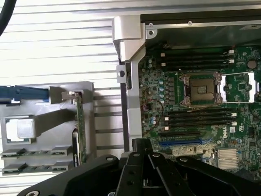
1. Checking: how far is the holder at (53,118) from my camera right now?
roughly 30.3 centimetres
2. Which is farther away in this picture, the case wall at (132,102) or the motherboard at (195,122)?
the motherboard
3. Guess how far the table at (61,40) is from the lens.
roughly 36.9 centimetres
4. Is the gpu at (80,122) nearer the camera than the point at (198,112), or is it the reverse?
the gpu at (80,122)
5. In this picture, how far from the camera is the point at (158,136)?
roughly 36.1 centimetres
